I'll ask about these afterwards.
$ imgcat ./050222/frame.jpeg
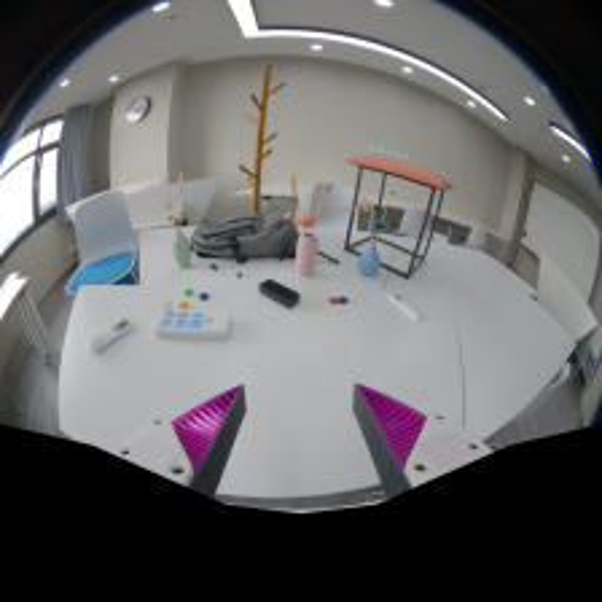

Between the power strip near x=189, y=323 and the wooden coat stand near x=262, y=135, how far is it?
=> ~1194 millimeters.
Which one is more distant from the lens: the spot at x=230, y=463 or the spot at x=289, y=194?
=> The spot at x=289, y=194.
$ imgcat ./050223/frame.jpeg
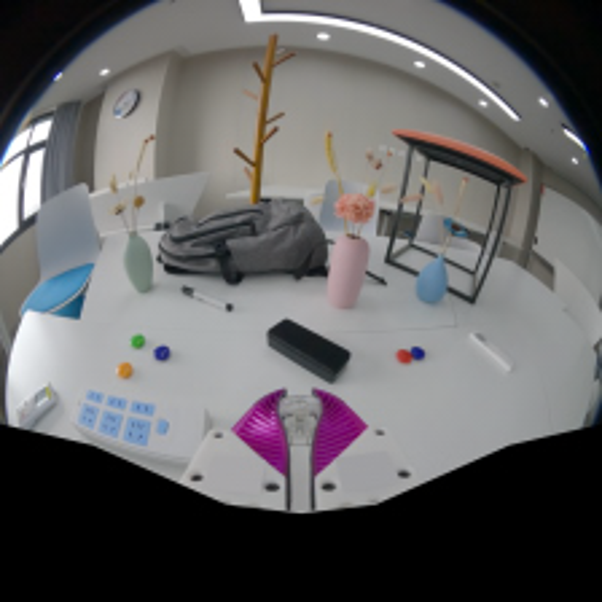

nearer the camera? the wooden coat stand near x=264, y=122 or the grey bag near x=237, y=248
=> The grey bag.
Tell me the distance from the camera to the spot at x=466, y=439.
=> ~234 millimeters.
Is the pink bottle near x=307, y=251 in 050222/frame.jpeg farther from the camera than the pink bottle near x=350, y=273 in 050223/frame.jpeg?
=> Yep.
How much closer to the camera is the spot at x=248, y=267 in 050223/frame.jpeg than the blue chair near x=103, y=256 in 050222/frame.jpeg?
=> 441 millimeters.
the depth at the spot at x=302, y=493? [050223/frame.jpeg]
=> ~190 millimeters.
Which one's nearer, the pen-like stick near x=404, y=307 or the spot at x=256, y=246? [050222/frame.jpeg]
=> The pen-like stick near x=404, y=307.
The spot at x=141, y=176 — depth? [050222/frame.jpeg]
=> ~2001 millimeters.
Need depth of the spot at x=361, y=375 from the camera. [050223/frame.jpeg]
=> ~353 millimeters.
